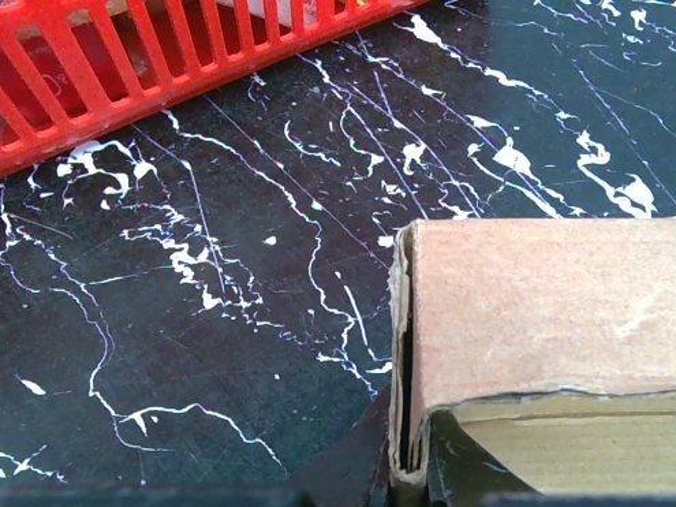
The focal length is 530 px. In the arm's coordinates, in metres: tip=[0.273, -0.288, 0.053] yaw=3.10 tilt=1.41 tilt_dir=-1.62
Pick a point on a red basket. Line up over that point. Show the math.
Red basket: at (70, 69)
Going straight down, the gripper lands at: (410, 401)
Error right in the picture ~ -0.136 m
Error up in the picture ~ 0.132 m
Picture right, in the arm's axes = (cos(yaw), sin(yaw)) = (cos(3.10), sin(3.10)) = (-0.999, 0.042)
Picture up, in the arm's axes = (-sin(yaw), cos(yaw)) = (-0.042, -0.999)
Move = error right * picture right + error up * picture up = -0.136 * (-0.999, 0.042) + 0.132 * (-0.042, -0.999) = (0.130, -0.138) m
Goal = tip + move = (0.273, -0.288) + (0.130, -0.138) = (0.403, -0.426) m
Length of the move = sqrt(0.130**2 + (-0.138)**2) = 0.190 m
Lined up before the move (within 0.02 m)? 0.190 >= 0.02, so no
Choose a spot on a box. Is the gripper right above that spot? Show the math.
Box: at (663, 355)
Going straight down, the gripper lands at: (410, 401)
Error right in the picture ~ 0.035 m
Error up in the picture ~ -0.023 m (measured parallel to the ground, though from here the point appears above the landing spot)
Picture right, in the arm's axes = (cos(yaw), sin(yaw)) = (cos(3.10), sin(3.10)) = (-0.999, 0.042)
Picture up, in the arm's axes = (-sin(yaw), cos(yaw)) = (-0.042, -0.999)
Move = error right * picture right + error up * picture up = 0.035 * (-0.999, 0.042) + (-0.023) * (-0.042, -0.999) = (-0.034, 0.024) m
Goal = tip + move = (0.273, -0.288) + (-0.034, 0.024) = (0.239, -0.264) m
Length of the move = sqrt((-0.034)**2 + 0.024**2) = 0.042 m
Lined up (within 0.02 m)? 0.042 >= 0.02, so no
